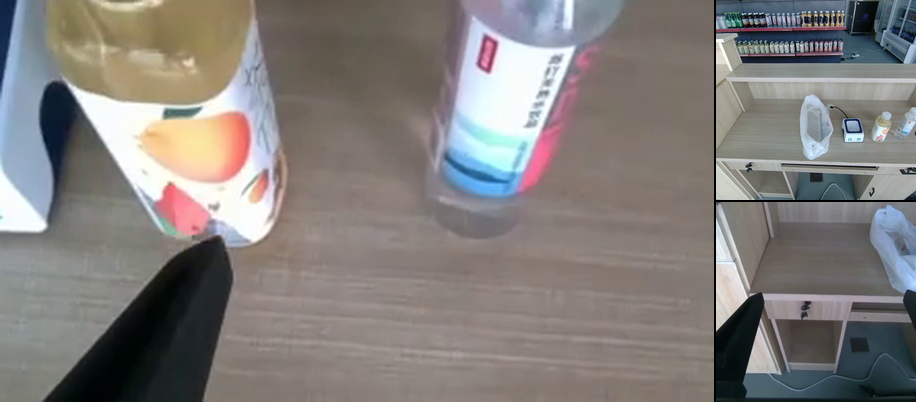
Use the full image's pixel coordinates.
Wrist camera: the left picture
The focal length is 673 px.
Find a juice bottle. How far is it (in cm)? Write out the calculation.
Position in the image: (171, 98)
Opposite edges: (76, 97), (262, 59)
Size in pixels = √((262 − 76)² + (97 − 59)²) = 190 px
Physical size ≈ 6.3 cm
Depth = focal length × physical size ÷ size in pixels = 673 × 6.3 ÷ 190 = 22.3 cm
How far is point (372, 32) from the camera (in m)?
0.393
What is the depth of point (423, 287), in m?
0.338
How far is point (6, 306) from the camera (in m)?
0.316
